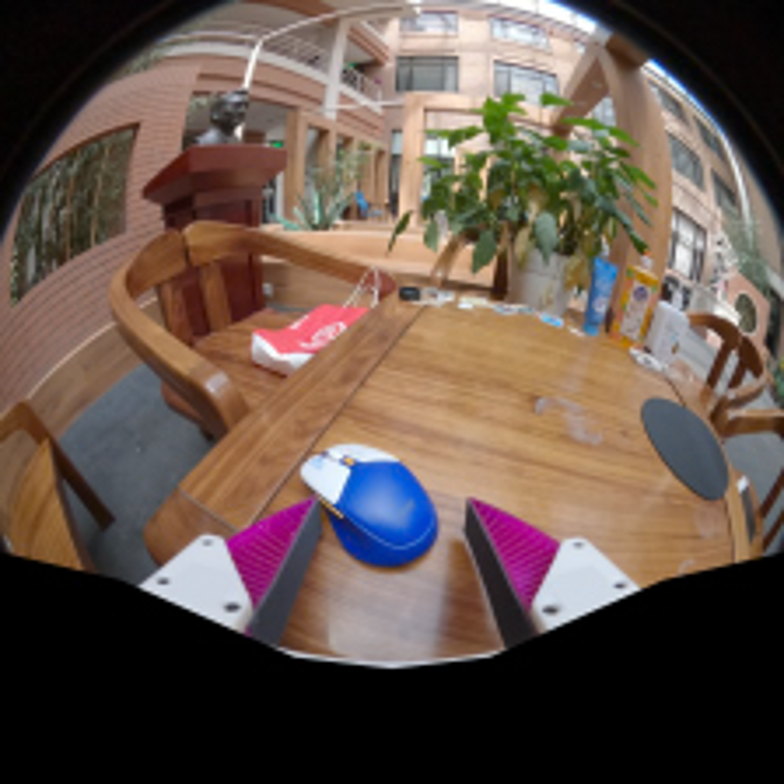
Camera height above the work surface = 0.192 m
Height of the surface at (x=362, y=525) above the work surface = 0.025 m
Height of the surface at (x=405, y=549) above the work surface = 0.017 m
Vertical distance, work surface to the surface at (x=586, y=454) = 0.000 m
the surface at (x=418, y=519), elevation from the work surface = 0.025 m
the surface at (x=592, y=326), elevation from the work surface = 0.018 m
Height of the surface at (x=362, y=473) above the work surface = 0.033 m
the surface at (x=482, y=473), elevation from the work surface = 0.000 m
